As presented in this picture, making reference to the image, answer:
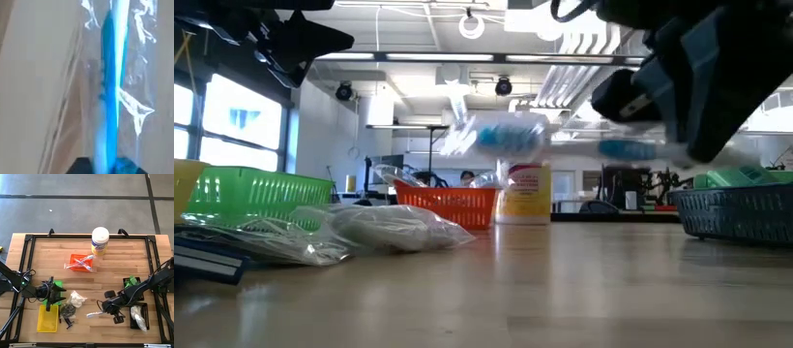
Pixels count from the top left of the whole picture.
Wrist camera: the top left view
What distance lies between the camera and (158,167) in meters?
0.16

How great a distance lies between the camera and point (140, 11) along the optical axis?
170 mm

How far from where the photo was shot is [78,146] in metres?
0.16

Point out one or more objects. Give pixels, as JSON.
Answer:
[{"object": "toothbrush", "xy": [110, 51]}]

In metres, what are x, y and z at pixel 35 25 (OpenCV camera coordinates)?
(-0.028, -0.032, 0.177)

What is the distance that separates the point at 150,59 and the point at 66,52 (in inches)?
1.67

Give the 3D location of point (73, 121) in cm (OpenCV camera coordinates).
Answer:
(-0.7, 1.8, 16.6)

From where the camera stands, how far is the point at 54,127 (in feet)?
0.55

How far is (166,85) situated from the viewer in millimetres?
163

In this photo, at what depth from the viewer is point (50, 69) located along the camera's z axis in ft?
0.56

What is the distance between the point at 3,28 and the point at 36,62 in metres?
0.03

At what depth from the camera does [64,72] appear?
17.1 cm

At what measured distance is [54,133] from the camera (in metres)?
0.17
